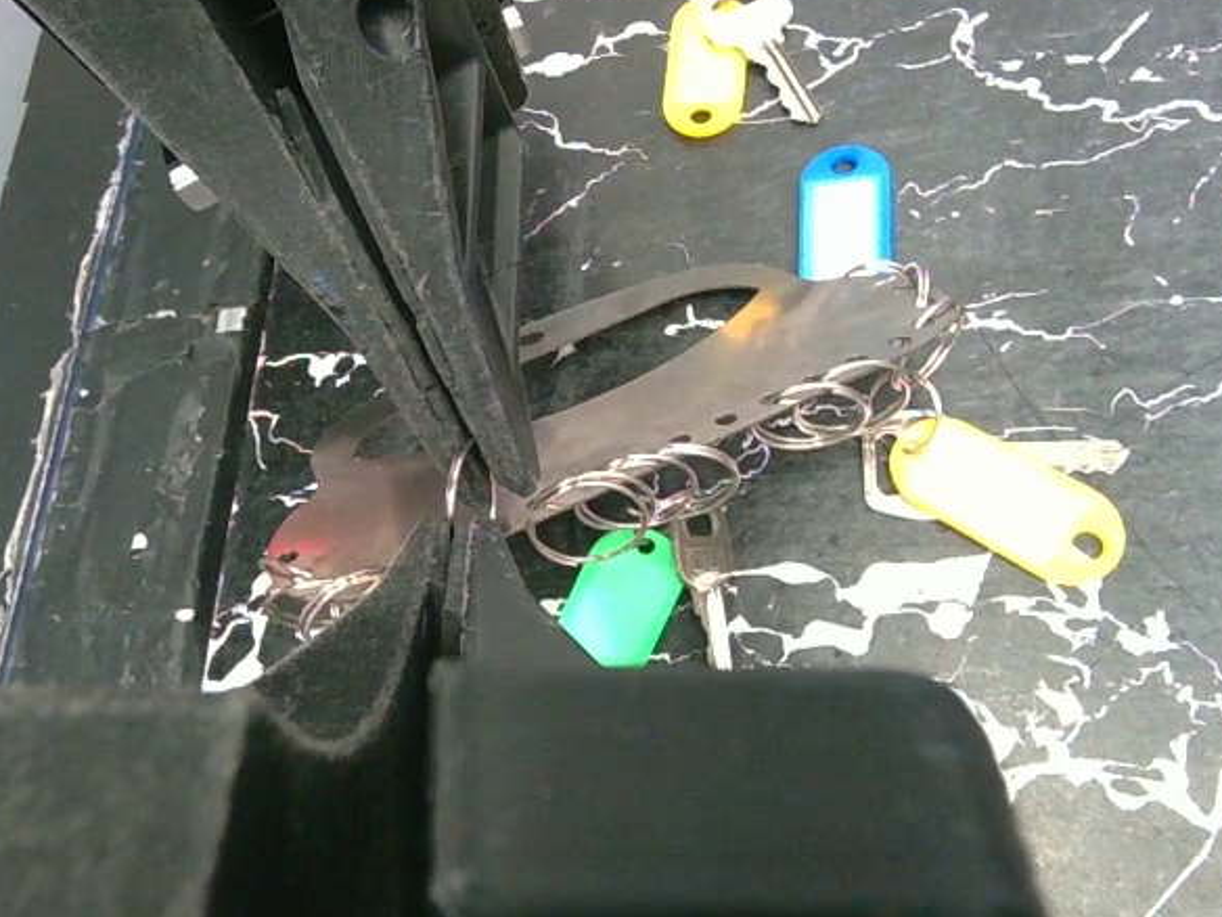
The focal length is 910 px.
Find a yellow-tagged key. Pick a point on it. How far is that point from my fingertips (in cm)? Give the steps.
Where the fingertips would meet: at (453, 537), depth ~ 14.9 cm
Yellow-tagged key: at (971, 482), depth ~ 19.9 cm
Forward = object depth - fingertip depth = 19.9 - 14.9 = 5.0 cm
Right of the fingertips ~ 11.1 cm
Down from the fingertips ~ -0.6 cm
Total distance = sqrt(forward**2 + right**2 + down**2) = sqrt(5.0**2 + 11.1**2 + (-0.6)**2) = 12.2 cm
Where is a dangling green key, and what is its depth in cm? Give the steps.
Pixel: (620, 604)
Edge pixels: (580, 573), (668, 617)
Size in pixels = sqrt((668 - 580)**2 + (617 - 573)**2) = 98 px
Actual size ~ 2.1 cm
Depth = focal length * actual size / size in pixels = 910 * 2.1 / 98 = 19.5 cm
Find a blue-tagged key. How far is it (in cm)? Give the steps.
Pixel: (848, 181)
Edge pixels: (798, 212), (892, 212)
Size in pixels = 892 - 798 = 94 px
Actual size ~ 2.2 cm
Depth = focal length * actual size / size in pixels = 910 * 2.2 / 94 = 21.3 cm
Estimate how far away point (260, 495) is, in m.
0.260
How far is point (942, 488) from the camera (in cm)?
20.0
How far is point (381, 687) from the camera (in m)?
0.079
